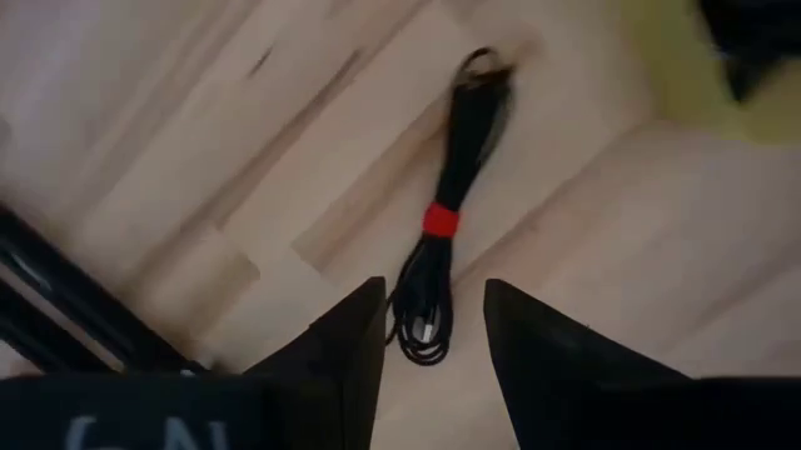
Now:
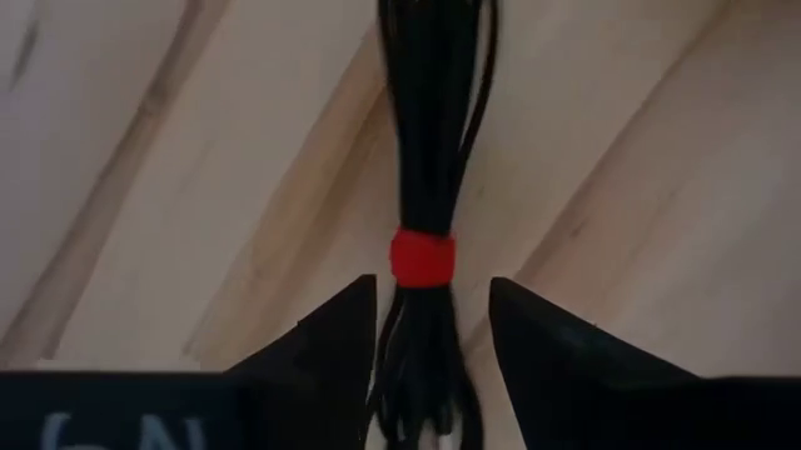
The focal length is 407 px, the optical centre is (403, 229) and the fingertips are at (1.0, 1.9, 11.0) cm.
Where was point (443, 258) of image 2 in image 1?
[452, 222]
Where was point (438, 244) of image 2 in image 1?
[450, 215]
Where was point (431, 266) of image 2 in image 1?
[444, 226]
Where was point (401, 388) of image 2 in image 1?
[411, 291]
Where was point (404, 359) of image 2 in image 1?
[417, 277]
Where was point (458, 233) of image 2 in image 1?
[464, 211]
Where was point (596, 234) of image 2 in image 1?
[545, 234]
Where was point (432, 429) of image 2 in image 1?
[421, 320]
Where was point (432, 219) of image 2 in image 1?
[451, 201]
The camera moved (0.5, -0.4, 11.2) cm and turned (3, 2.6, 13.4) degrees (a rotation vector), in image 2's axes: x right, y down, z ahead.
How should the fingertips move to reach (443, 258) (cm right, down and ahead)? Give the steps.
In image 1: (452, 222)
Lens distortion: small, but the shift is too small to rely on once the turn is undone
Estimated depth ≈ 13.5 cm
Right of the camera = (x − centre x) × depth / focal length = (443 − 403) × 13.5 / 407 = 1.3 cm
Down from the camera = (y − centre y) × depth / focal length = (258 − 229) × 13.5 / 407 = 1.0 cm
Offset = (right, down, depth) − fingertips = (1.3, 1.0, 13.5) − (1.0, 1.9, 11.0) = (0.3, -0.9, 2.5) cm
Is that point where the fingertips would close? no
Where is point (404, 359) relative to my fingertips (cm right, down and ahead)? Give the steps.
In image 1: (417, 277)
Lens distortion: small
Without the rotation = (417, 277) rotated by (-3, -2.6, -13.4) degrees = (412, 296)
Disparity in y = 296 − 359 = -63 px
Pixels from centre = 296 − 229 = 67 px
Depth = (focal length × move down − pixels from centre × move ahead) / disparity = (407 × (-0.4) − 67 × 11.2) / (-63) = (-162.8 − 750.4) / (-63) = -913.2 / (-63) = 14.5 cm
Right of the camera = (x − centre x) × depth / focal length = (404 − 403) × 14.5 / 407 = 0.0 cm
Down from the camera = (y − centre y) × depth / focal length = (359 − 229) × 14.5 / 407 = 4.6 cm
Offset = (right, down, depth) − fingertips = (0.0, 4.6, 14.5) − (1.0, 1.9, 11.0) = (-1.0, 2.7, 3.5) cm
Is that point where the fingertips would close? no
